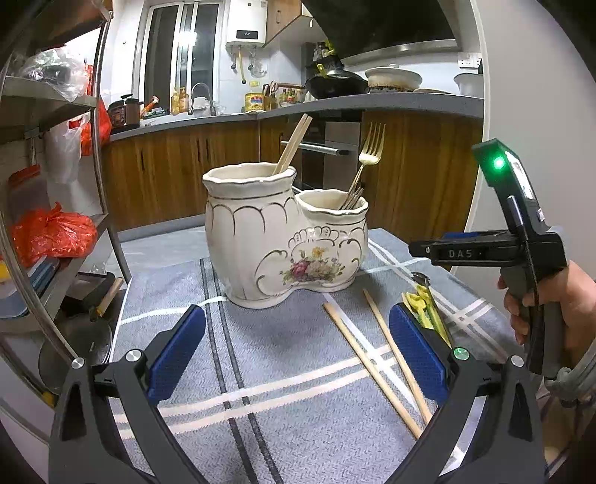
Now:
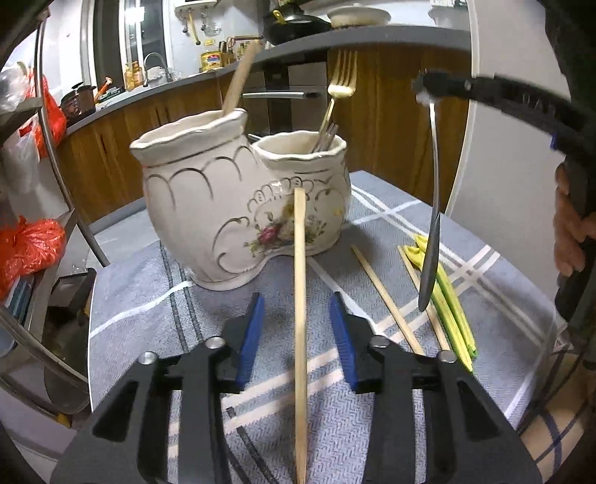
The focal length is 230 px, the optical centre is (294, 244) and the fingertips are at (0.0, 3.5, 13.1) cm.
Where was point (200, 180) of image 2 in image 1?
[258, 216]
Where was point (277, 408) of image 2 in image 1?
[285, 402]
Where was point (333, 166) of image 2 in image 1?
[356, 222]
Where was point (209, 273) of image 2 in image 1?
[247, 291]
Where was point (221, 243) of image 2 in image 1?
[263, 268]
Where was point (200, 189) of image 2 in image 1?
[256, 223]
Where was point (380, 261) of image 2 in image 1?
[385, 303]
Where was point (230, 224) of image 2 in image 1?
[273, 254]
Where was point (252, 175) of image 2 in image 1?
[295, 220]
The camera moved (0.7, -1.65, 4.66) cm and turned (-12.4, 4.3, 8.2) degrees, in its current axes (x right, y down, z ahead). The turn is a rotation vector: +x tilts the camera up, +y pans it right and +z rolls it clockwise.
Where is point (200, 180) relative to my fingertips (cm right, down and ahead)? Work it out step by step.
In image 1: (258, 216)
Lens distortion: too large to triangulate
Depth by eye ≈ 12.0 cm
Right of the camera ≈ -5.4 cm
Down from the camera ≈ -3.7 cm
Offset = (right, down, depth) − fingertips = (-5.4, -3.7, 12.0) − (0.0, 3.5, 13.1) = (-5.4, -7.2, -1.1) cm
Between the fingers? no
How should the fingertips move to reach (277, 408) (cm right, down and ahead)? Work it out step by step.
In image 1: (285, 402)
Lens distortion: large, but it mostly cancels out here
Without the rotation = (285, 402) rotated by (12.4, -4.3, -8.2) degrees = (287, 339)
Disparity in y = 339 − 408 = -69 px
Pixels from centre = 339 − 244 = 95 px
Depth = (focal length × move down − pixels from centre × move ahead) / disparity = (230 × (-1.65) − 95 × 4.66) / (-69) = (-379.5 − 442.7) / (-69) = -822.2 / (-69) = 11.9 cm
Right of the camera ≈ -1.1 cm
Down from the camera ≈ 10.4 cm
Offset = (right, down, depth) − fingertips = (-1.1, 10.4, 11.9) − (0.0, 3.5, 13.1) = (-1.1, 6.9, -1.2) cm
Between the fingers? no
